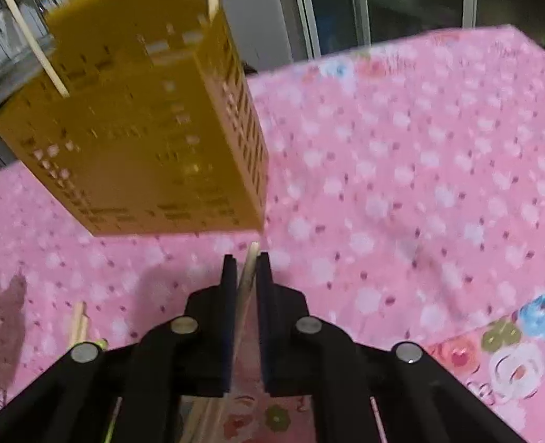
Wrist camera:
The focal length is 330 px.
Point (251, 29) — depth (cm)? 102.4
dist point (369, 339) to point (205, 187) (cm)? 12.5
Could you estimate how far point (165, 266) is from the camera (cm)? 21.3
